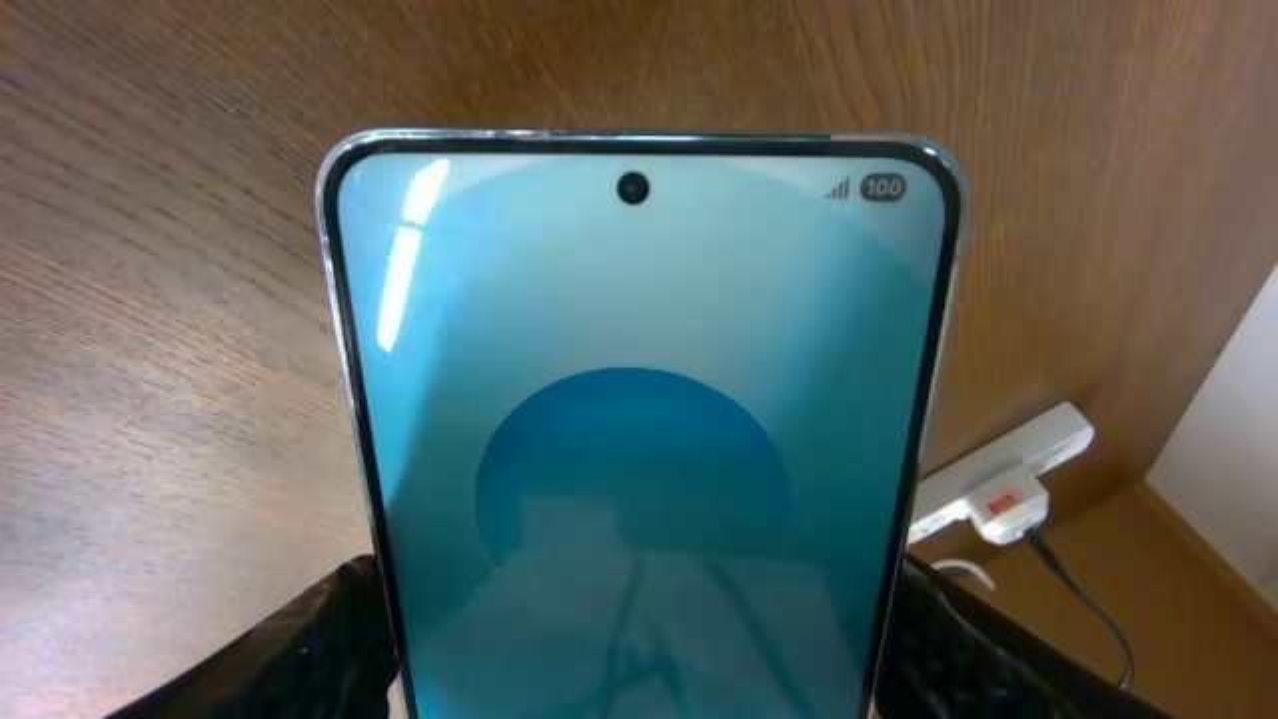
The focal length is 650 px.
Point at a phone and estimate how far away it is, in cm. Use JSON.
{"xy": [641, 306], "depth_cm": 7.3}
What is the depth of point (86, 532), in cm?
21.7
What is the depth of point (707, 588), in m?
0.09
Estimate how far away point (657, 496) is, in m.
0.08
